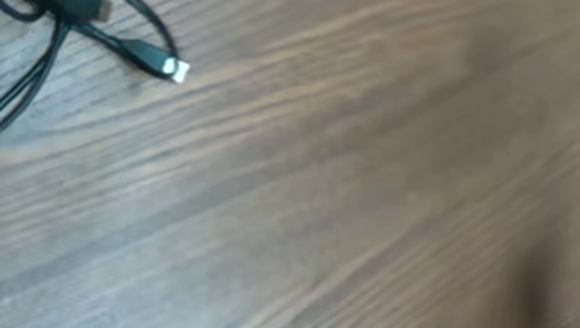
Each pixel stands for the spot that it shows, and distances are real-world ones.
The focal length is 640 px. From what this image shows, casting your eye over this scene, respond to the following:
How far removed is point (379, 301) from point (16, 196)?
26.7 cm

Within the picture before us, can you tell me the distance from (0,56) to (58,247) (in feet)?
0.37

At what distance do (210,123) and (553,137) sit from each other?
0.992ft

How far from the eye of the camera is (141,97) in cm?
38.2

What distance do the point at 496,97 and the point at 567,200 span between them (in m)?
0.12

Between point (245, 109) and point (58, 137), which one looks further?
point (245, 109)

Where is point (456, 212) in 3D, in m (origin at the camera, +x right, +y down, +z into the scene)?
(0.128, 0.037, 0.504)

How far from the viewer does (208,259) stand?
1.356 ft

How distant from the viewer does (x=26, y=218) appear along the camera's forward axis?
359 mm

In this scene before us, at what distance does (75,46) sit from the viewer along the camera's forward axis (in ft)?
1.19

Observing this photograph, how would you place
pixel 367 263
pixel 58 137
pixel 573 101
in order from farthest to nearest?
pixel 573 101 → pixel 367 263 → pixel 58 137

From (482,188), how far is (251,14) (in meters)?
0.23

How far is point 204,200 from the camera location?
40.8 centimetres

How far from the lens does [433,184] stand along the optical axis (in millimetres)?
491

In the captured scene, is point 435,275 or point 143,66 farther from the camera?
point 435,275

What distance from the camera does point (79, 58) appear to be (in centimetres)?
36.3

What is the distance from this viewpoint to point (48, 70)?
0.35 metres

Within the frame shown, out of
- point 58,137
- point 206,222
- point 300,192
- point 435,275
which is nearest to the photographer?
point 58,137

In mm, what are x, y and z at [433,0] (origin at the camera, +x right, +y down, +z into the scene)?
(103, -119, 472)

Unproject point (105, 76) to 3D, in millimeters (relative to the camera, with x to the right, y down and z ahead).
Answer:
(-109, -52, 371)

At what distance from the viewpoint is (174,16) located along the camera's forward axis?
0.39 meters

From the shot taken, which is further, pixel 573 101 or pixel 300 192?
pixel 573 101

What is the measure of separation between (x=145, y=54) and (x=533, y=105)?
12.66 inches
